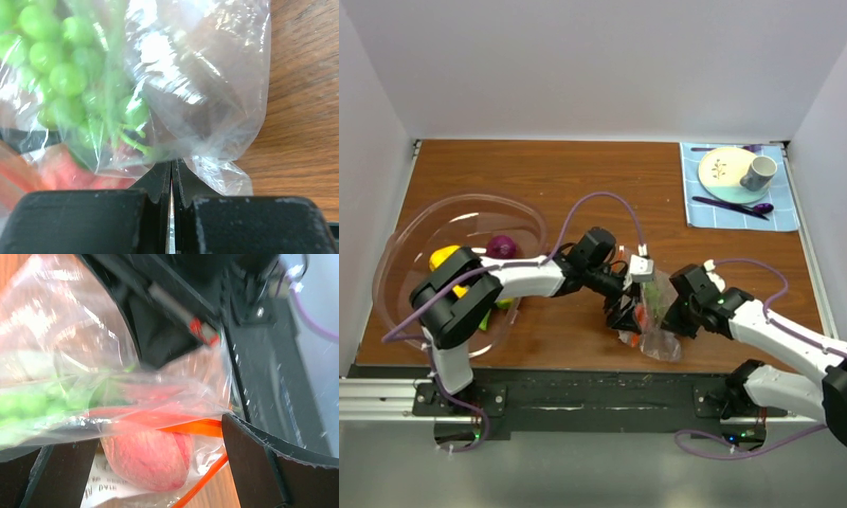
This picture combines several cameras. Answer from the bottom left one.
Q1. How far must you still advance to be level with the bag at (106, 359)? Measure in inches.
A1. 2.9 inches along the approach axis.

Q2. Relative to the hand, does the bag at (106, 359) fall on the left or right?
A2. Easy: left.

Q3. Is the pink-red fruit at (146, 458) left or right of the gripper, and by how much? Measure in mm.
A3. Estimate: 11 millimetres to the left.

